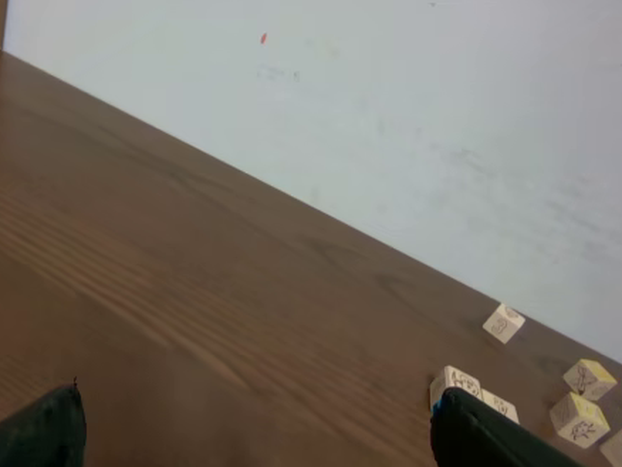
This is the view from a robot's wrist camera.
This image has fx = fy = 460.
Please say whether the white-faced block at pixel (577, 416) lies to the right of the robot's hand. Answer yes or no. yes
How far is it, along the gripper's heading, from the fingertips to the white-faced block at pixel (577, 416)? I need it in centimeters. About 23.1 cm.
